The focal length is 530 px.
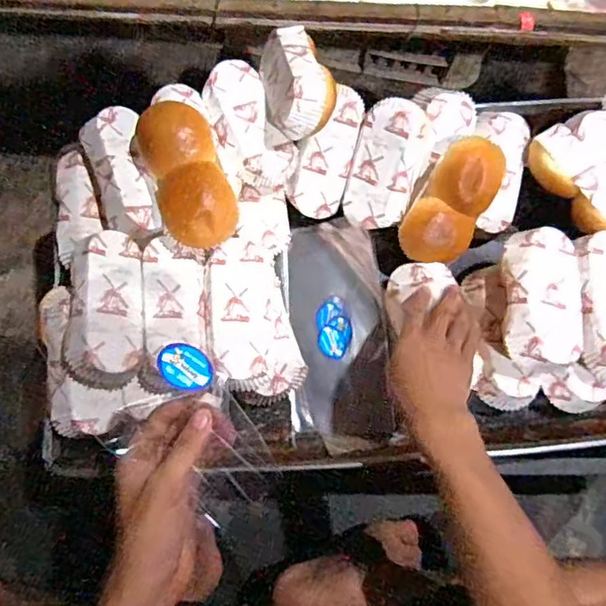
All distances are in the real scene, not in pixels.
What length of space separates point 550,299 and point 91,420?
455 millimetres

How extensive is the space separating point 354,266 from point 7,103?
1.904 feet

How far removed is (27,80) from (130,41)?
171 millimetres

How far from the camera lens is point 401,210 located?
0.585 m

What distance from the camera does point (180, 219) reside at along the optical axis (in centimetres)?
48.9

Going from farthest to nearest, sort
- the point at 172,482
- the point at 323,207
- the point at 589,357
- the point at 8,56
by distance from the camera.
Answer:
the point at 8,56 > the point at 323,207 > the point at 589,357 > the point at 172,482

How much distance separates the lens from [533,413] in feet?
1.935

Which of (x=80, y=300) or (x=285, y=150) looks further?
(x=285, y=150)

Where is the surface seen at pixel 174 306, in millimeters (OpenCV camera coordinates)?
(-126, 2, 506)

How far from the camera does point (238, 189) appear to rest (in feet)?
1.853

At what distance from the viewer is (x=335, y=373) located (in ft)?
1.971

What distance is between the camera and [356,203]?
23.41 inches

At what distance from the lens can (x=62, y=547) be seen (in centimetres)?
48.9

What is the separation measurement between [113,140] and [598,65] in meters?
0.834

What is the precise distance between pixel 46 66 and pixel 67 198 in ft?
1.181

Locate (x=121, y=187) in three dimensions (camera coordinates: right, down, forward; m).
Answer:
(-0.180, -0.114, 0.503)

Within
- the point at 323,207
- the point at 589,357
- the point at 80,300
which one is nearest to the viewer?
the point at 80,300

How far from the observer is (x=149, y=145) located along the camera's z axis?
48.9 centimetres

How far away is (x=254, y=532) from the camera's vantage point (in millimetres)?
656

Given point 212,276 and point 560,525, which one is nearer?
point 212,276

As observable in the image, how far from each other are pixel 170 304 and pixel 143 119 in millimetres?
179

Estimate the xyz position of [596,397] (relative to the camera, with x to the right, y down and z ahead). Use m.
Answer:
(0.292, 0.092, 0.558)

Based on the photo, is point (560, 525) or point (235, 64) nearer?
point (235, 64)
